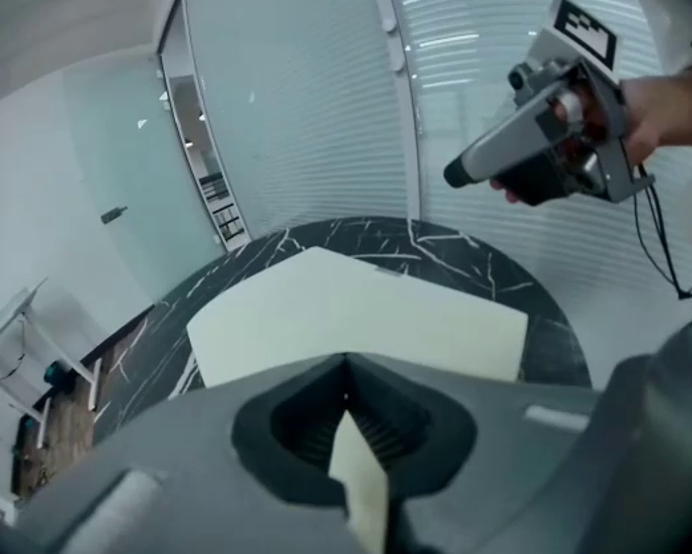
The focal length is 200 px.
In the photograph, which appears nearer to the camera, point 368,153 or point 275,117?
point 368,153

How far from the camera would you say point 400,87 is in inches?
13.02

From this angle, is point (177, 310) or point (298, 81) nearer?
point (177, 310)

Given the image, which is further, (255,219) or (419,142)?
(255,219)

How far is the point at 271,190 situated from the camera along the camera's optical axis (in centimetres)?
84.9

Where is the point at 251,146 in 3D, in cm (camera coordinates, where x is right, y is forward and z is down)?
(-42.5, 73.7, -58.4)

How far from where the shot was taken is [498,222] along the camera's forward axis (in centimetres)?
41.3

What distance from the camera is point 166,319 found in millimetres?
346

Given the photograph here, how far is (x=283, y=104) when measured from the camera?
0.523m

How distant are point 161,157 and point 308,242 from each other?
6.050 ft

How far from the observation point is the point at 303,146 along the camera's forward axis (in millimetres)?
600

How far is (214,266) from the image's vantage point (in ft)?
1.657

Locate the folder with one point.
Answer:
(356, 316)

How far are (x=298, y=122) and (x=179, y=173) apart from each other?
1.597 meters

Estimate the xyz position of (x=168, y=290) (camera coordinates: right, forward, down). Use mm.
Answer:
(-1656, 1496, 165)

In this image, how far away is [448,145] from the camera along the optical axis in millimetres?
380

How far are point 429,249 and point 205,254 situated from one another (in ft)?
6.896

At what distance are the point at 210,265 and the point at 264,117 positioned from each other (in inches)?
23.47
